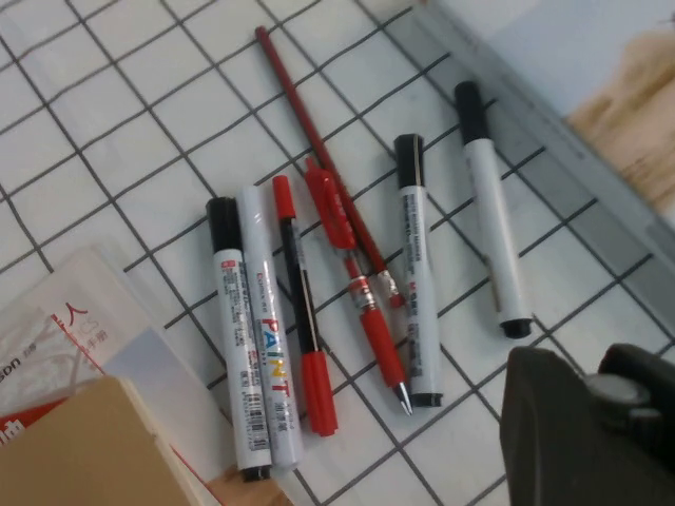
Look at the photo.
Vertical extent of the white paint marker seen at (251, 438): 2.1 centimeters
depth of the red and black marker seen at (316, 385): 31.2 centimeters
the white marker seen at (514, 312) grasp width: 1.4 centimeters
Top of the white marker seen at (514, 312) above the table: 1.5 centimeters
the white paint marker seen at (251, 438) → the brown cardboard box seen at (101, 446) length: 6.6 centimeters
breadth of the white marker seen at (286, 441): 1.4 centimeters
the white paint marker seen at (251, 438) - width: 1.5 centimeters
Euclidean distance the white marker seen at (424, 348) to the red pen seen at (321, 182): 10.5 centimeters
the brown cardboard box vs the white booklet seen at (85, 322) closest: the brown cardboard box
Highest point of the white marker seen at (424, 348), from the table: 1.5 centimeters
